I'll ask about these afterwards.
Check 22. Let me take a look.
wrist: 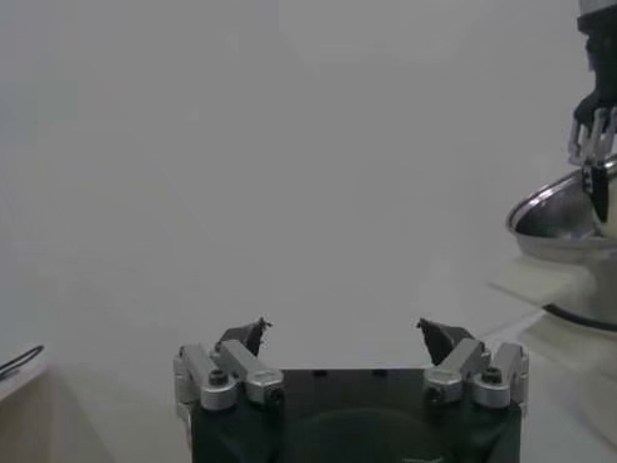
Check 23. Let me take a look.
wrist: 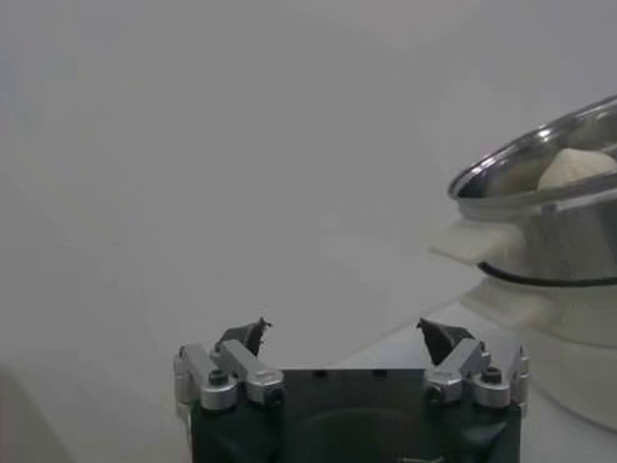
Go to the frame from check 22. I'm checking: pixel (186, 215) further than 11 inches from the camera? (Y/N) Y
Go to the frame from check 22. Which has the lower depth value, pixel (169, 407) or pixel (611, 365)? pixel (611, 365)
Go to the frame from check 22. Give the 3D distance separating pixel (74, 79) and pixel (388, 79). about 17.8 inches
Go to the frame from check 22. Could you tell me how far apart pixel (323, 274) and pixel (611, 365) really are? about 16.1 inches
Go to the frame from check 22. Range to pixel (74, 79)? about 23.5 inches
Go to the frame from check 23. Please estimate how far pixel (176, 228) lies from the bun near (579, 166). about 20.4 inches
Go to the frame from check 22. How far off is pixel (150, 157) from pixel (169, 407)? about 15.8 inches
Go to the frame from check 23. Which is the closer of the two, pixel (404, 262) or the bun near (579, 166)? the bun near (579, 166)
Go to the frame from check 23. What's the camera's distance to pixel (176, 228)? about 24.6 inches
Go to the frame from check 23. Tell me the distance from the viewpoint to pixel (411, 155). about 25.0 inches
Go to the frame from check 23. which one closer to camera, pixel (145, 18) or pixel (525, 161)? pixel (525, 161)
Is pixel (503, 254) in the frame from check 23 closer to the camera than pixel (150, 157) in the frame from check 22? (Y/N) Y
